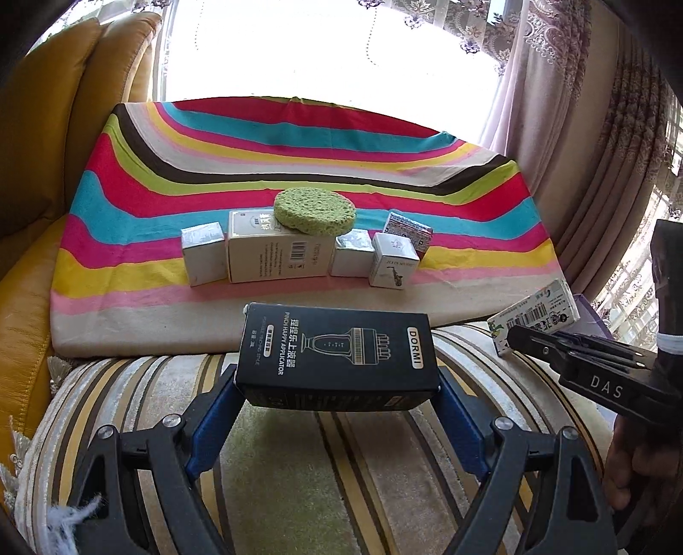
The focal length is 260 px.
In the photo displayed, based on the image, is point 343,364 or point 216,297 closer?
point 343,364

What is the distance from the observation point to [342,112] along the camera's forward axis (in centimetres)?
57.5

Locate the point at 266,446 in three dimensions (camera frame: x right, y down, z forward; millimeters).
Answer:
(-34, 72, 108)

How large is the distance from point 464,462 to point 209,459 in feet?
0.280

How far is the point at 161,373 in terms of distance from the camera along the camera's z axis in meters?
0.140

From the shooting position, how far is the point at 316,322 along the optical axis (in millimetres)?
108

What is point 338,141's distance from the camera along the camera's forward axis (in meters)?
0.601

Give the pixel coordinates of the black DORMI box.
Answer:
[337, 354]

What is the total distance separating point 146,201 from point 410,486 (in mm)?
437

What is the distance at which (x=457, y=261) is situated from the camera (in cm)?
33.8

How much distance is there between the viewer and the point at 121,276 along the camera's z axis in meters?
0.204

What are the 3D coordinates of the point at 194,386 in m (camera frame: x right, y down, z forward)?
(-0.086, 0.055, 0.135)

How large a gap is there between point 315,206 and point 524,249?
0.469 meters

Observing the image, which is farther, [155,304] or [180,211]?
[180,211]

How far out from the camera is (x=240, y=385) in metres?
0.091

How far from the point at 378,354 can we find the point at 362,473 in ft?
0.188

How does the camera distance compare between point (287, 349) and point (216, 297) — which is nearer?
point (287, 349)

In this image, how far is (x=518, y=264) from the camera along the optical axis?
1.286 ft
